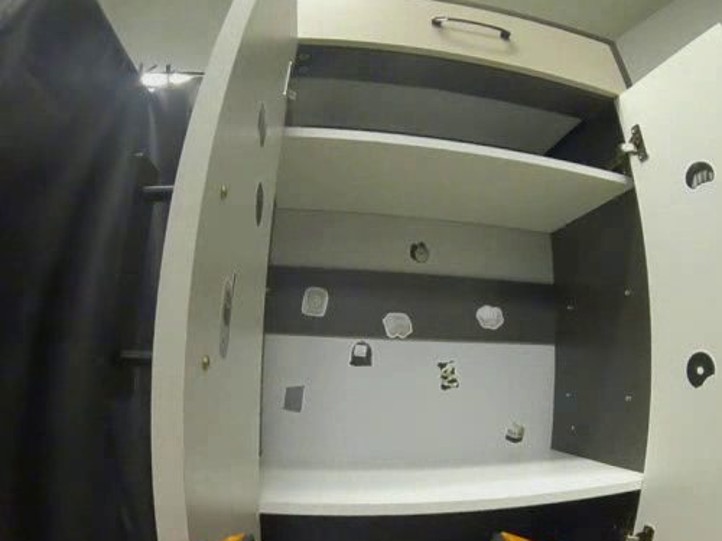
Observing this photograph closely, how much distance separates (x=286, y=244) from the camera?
0.69 m

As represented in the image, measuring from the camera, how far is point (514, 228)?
0.73m

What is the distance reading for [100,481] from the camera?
78.1 centimetres

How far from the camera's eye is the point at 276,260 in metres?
0.68

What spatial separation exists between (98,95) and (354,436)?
102.7 cm

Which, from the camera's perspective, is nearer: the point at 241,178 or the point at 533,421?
the point at 241,178

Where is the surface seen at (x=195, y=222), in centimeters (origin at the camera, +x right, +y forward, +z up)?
(-7.1, 18.9, 2.5)

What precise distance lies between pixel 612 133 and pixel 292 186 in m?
0.48

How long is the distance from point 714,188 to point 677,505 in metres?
0.39

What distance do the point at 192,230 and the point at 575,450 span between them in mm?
618

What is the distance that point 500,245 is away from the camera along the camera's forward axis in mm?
720

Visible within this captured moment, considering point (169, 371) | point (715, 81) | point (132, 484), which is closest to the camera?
point (169, 371)

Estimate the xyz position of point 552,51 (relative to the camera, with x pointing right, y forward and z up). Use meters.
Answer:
(0.285, 0.592, 0.394)

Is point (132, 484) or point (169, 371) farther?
point (132, 484)

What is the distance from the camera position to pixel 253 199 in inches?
12.86

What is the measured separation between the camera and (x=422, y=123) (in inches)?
28.69

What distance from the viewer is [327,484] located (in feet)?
1.51

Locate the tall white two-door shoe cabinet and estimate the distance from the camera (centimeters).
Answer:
(442, 289), 68.5 centimeters
